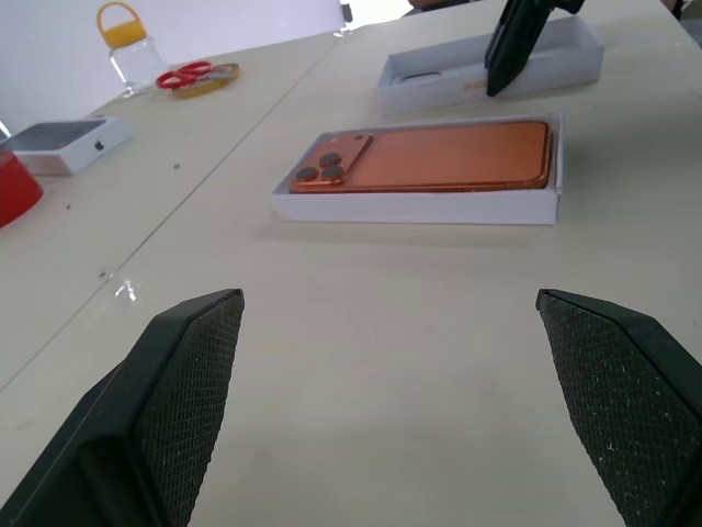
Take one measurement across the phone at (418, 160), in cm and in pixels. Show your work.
Actual span ≈ 16.2 cm
Endpoints: (296, 166), (549, 154)
Span in the image = √((549 − 296)² + (166 − 154)²) = 253 px
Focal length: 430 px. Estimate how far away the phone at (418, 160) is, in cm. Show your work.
Depth = focal length × actual span / span in the image = 430 × 16.2 / 253 = 27.5 cm
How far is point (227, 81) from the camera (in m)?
0.62
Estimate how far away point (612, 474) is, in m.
0.07
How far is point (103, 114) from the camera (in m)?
0.68
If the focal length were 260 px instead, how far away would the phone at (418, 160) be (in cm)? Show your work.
Depth = focal length × actual span / span in the image = 260 × 16.2 / 253 = 16.6 cm
